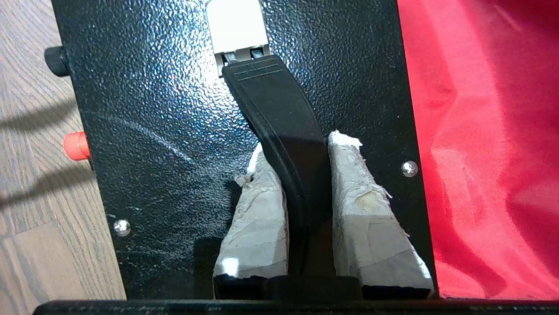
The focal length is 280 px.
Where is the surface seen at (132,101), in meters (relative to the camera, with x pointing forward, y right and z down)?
(0.140, -0.073, -0.028)

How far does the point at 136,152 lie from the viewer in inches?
5.55

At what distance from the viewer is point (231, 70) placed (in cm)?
13.6

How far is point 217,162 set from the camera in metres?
0.147

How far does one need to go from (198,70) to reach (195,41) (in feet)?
0.047

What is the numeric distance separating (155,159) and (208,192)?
31 millimetres

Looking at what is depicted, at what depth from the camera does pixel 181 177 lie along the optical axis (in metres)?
0.145

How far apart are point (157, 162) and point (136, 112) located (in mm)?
27

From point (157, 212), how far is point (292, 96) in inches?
3.53

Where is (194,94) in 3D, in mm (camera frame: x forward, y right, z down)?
(144, -44, -33)

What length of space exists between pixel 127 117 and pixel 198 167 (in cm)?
4.2

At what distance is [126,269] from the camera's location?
0.471ft

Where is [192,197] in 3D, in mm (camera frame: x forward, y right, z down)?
(147, -45, 20)

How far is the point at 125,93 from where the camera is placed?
13.9 cm

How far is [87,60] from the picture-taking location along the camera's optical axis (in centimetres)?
13.5

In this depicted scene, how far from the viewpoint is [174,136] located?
0.144 meters

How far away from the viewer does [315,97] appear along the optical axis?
0.155 metres
